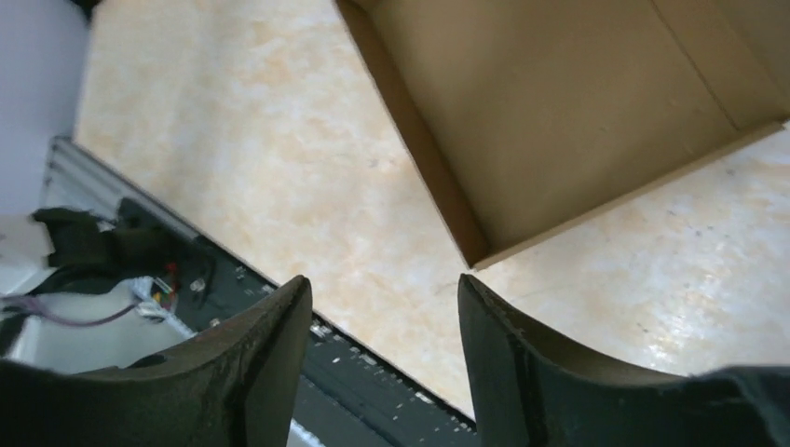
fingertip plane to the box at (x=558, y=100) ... 18.6 cm.
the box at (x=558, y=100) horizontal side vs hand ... Right.
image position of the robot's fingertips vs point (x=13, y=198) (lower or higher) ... Lower.
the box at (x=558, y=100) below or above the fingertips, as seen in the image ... Above.
